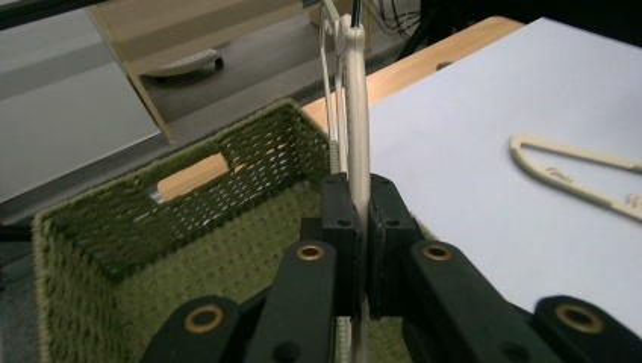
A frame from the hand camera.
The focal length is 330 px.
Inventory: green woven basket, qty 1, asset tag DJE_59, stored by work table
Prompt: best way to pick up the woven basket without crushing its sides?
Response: lift it by the rim

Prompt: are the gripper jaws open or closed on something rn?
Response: closed on something

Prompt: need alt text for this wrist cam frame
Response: A black robot gripper holds a cream hanger beside a green woven basket and a white tabletop.

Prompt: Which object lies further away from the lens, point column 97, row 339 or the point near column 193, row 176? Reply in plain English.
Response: In terms of distance to the camera, between point column 97, row 339 and the point near column 193, row 176 the larger belongs to the point near column 193, row 176.

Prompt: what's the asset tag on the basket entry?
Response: DJE_59

